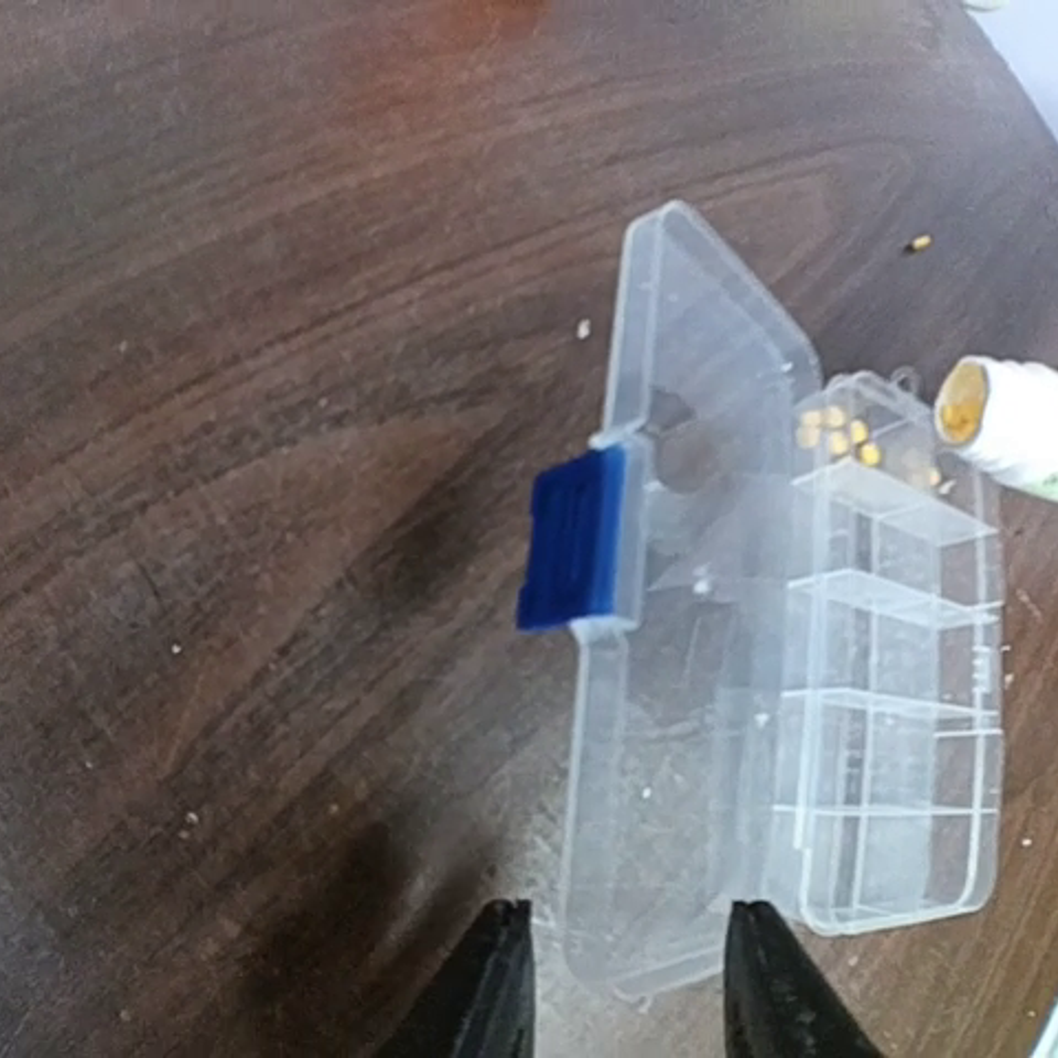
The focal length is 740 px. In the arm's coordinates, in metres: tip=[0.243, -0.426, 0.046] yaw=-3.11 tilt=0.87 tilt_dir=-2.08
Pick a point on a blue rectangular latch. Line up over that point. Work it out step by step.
Blue rectangular latch: pixel (576, 497)
Going straight down, the gripper lands at: (619, 931)
Offset right in the picture ≈ -0.010 m
Offset up in the picture ≈ 0.061 m
Picture right, in the arm's axes = (cos(yaw), sin(yaw)) = (cos(-3.11), sin(-3.11)) = (-1.000, -0.032)
Picture up, in the arm's axes = (-sin(yaw), cos(yaw)) = (0.032, -1.000)
Move = offset right × picture right + offset up × picture up = -0.010 × (-1.000, -0.032) + 0.061 × (0.032, -1.000) = (0.012, -0.061) m
Target = tip + move = (0.243, -0.426) + (0.012, -0.061) = (0.255, -0.487) m
Length of the move = √(0.012² + (-0.061)²) = 0.062 m
Lined up before the move (within 0.02 m)? 0.062 ≥ 0.02, so no
